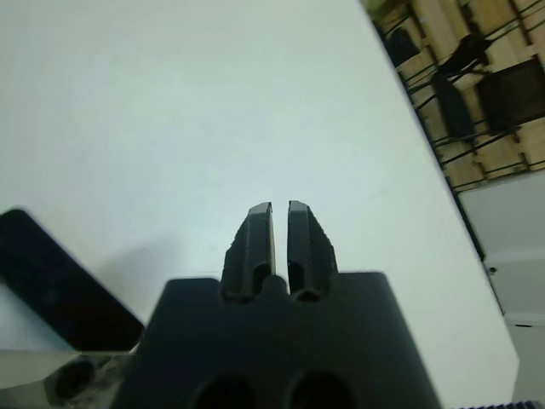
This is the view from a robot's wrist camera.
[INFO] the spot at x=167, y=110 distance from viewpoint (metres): 0.19
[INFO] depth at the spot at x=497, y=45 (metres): 1.80
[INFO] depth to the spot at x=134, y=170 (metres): 0.17
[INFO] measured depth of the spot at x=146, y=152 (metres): 0.18
